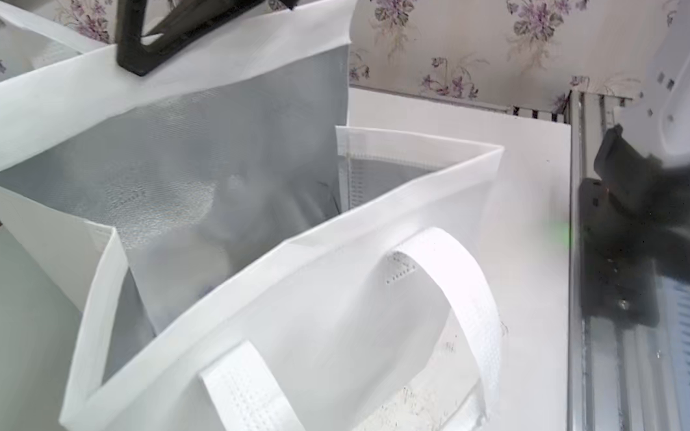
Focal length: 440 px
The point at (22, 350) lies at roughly 447 millimeters from the camera.
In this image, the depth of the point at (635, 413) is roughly 413 millimeters.
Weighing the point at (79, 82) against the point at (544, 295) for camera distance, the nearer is the point at (79, 82).
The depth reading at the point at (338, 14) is 278 millimeters.
